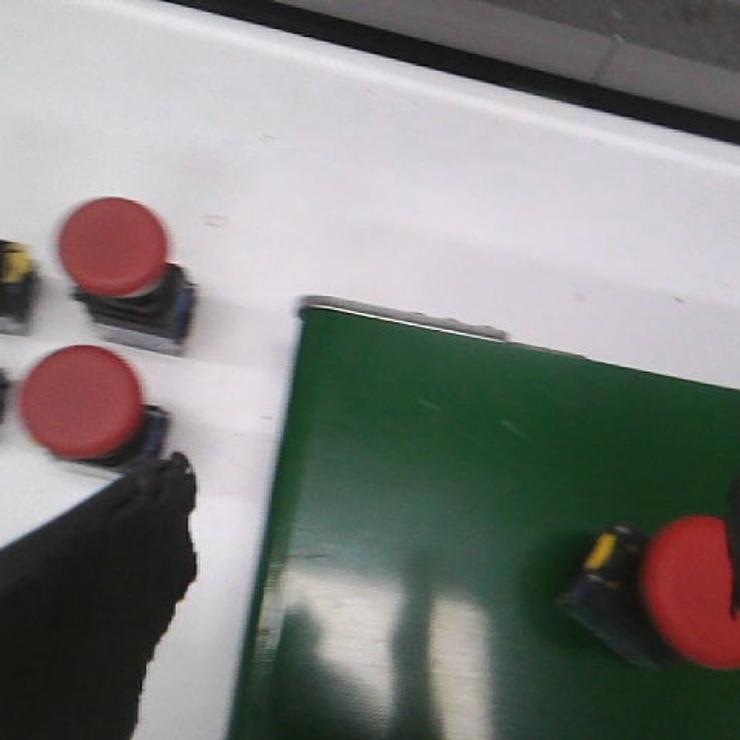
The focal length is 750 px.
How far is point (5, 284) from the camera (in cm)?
29.4
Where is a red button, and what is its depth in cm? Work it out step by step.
Location: (84, 393)
Opposite edges: (81, 346), (81, 458)
Apparent span = 458 - 346 = 112 px
Physical span: about 3.7 cm
Depth = focal length * physical span / apparent span = 750 * 3.7 / 112 = 24.8 cm
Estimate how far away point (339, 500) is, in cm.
25.7
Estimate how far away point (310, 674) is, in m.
0.237
